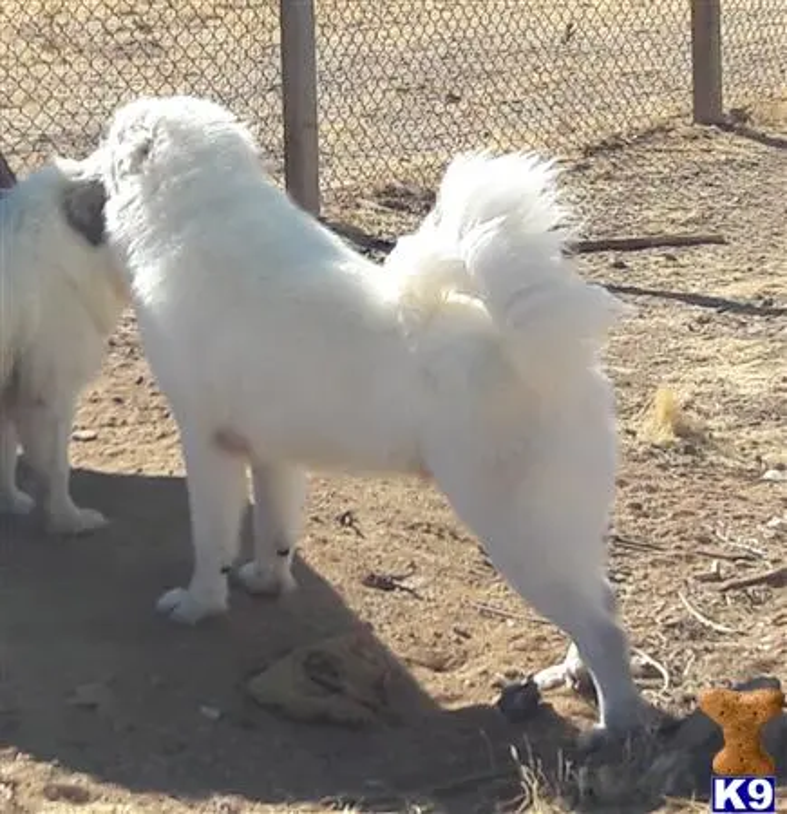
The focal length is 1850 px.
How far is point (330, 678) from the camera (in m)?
4.719
